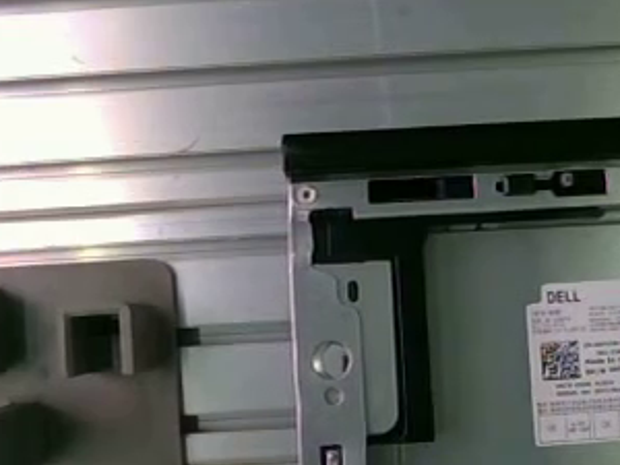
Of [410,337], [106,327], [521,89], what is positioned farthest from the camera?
[521,89]

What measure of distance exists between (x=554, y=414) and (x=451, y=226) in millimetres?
56

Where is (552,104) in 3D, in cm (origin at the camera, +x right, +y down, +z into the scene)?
(11.2, -5.9, 37.8)

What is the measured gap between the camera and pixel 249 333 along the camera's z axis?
0.373 metres

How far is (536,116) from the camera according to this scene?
37.8 cm

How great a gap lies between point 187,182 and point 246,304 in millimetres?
63

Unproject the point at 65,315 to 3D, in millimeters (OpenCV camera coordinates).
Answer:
(-98, 34, 330)

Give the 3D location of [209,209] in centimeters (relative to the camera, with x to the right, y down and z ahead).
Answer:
(-4.6, -1.0, 37.9)

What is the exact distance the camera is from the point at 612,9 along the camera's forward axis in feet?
1.252

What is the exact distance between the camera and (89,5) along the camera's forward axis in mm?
390

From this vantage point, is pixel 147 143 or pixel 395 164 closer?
pixel 395 164

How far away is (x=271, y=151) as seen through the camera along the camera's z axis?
38.0cm

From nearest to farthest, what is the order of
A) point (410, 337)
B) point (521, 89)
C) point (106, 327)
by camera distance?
point (410, 337), point (106, 327), point (521, 89)

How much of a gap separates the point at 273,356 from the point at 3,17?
7.98 inches

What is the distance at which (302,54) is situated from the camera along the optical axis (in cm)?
38.4

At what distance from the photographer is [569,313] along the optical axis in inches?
8.35

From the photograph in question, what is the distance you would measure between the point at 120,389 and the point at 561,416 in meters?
0.219

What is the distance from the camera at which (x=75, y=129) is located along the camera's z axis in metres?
0.385

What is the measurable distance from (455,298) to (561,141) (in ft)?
0.157

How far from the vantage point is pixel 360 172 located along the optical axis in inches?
8.13

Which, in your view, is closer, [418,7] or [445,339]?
[445,339]

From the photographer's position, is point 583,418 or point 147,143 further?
point 147,143

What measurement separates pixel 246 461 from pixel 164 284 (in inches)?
3.50
